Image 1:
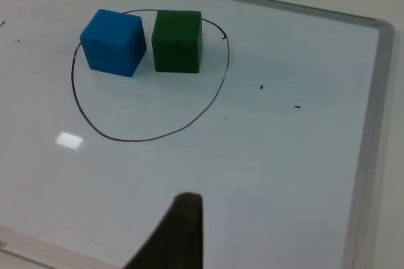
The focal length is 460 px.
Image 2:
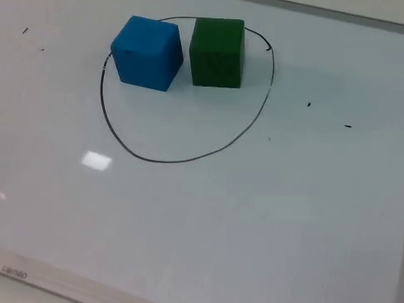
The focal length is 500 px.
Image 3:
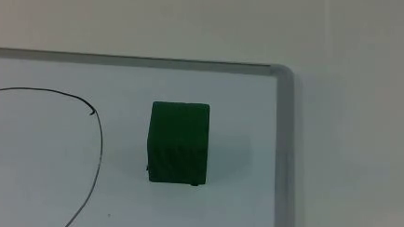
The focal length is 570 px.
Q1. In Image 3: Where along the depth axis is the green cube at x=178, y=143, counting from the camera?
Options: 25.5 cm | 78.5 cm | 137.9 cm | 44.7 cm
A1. 44.7 cm

